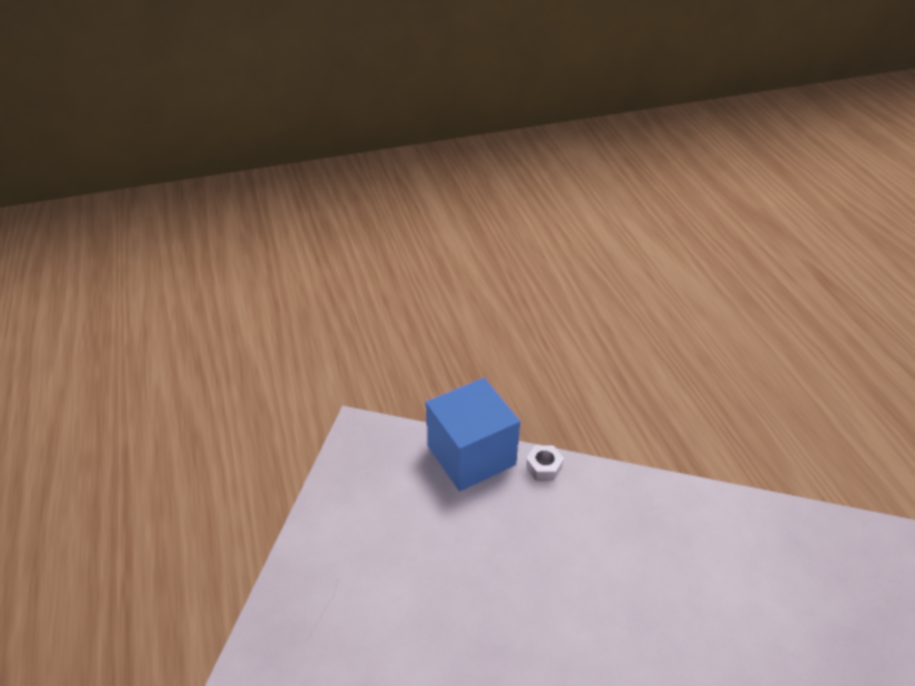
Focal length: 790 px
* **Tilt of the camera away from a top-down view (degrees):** 47 degrees
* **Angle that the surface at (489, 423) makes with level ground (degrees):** 0 degrees
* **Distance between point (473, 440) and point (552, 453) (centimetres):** 5 centimeters
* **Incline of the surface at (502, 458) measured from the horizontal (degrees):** 90 degrees
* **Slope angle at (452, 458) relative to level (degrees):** 90 degrees
